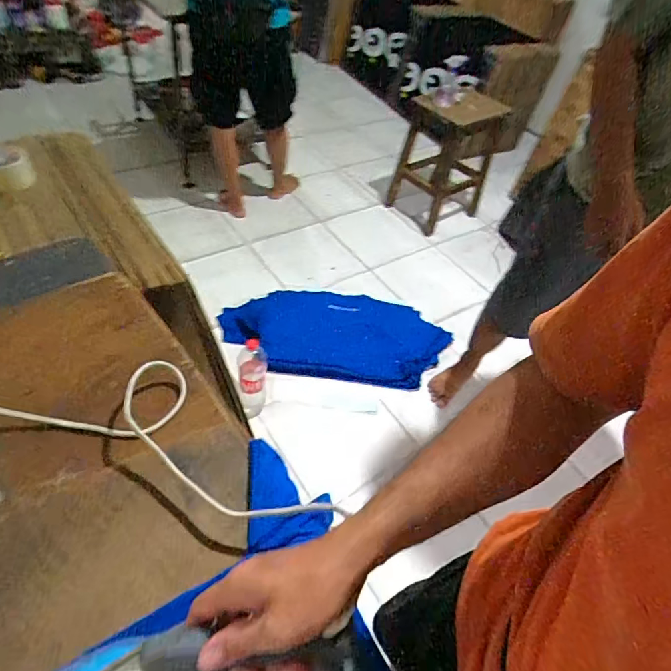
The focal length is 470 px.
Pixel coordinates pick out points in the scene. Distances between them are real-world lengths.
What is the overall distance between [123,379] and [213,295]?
4.725ft

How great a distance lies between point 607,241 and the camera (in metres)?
1.026

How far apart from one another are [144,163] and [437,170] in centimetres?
151.5

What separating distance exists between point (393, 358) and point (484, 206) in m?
1.285

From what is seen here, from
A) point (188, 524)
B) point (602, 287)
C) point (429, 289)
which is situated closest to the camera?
point (602, 287)

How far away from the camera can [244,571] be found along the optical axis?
0.350 meters

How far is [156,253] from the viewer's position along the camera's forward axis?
82.5 cm

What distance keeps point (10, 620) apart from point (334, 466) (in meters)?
1.158

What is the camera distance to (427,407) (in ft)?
5.421

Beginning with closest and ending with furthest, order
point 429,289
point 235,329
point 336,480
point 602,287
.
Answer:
point 602,287 → point 336,480 → point 235,329 → point 429,289

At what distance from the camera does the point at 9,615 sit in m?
0.448

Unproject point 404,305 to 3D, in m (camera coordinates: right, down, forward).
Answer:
(0.292, -0.128, 1.976)

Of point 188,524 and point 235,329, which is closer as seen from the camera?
point 188,524

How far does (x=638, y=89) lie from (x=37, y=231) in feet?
3.648

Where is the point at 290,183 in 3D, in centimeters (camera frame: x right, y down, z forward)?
(-24.2, -81.9, 250.8)

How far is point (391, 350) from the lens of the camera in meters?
1.783

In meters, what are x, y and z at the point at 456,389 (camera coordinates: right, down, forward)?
(0.440, 0.196, 1.686)

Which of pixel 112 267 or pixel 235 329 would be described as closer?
pixel 112 267

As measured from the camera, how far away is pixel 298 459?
60.94 inches

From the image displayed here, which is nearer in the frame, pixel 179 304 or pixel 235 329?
pixel 179 304

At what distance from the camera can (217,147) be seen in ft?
7.103

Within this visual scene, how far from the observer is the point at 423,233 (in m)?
2.358

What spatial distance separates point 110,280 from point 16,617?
1.536 feet
